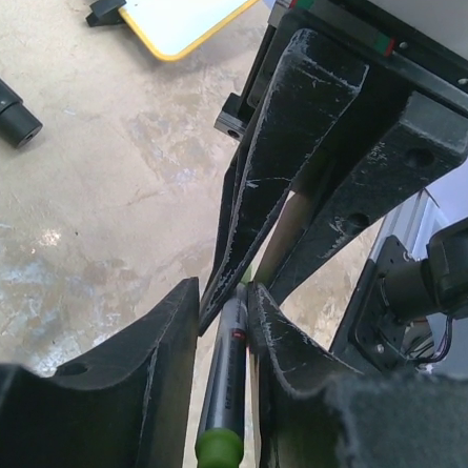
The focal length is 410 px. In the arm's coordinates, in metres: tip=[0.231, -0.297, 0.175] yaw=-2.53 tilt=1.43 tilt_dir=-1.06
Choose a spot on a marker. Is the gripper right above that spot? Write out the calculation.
Marker: pixel (219, 448)
Where the gripper would land: (209, 298)
Gap right in the image ≈ -0.022 m, after correcting for the viewing angle (in raw pixels, the point is right of the landing spot)
Gap up in the image ≈ -0.053 m
Image right, in the arm's axes = (cos(yaw), sin(yaw)) = (cos(-2.53), sin(-2.53)) = (-0.819, -0.574)
Image up, in the arm's axes = (-sin(yaw), cos(yaw)) = (0.574, -0.819)
Move = gap right * image right + gap up * image up = -0.022 * (-0.819, -0.574) + (-0.053) * (0.574, -0.819) = (-0.012, 0.056) m
Goal = tip + move = (0.231, -0.297) + (-0.012, 0.056) = (0.219, -0.241) m
Distance to move = sqrt((-0.012)^2 + 0.056^2) = 0.057 m
Lined up (within 0.02 m)? 0.057 >= 0.02, so no
